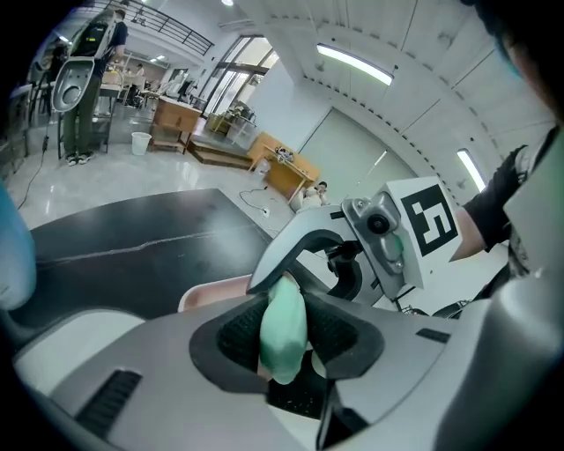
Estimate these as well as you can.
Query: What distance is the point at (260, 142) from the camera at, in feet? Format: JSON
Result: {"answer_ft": 11}
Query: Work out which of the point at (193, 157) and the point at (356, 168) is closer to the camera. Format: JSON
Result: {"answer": "point at (193, 157)"}
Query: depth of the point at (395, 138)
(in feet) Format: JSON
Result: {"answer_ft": 7}
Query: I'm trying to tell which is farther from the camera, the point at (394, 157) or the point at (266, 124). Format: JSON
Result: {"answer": "point at (266, 124)"}
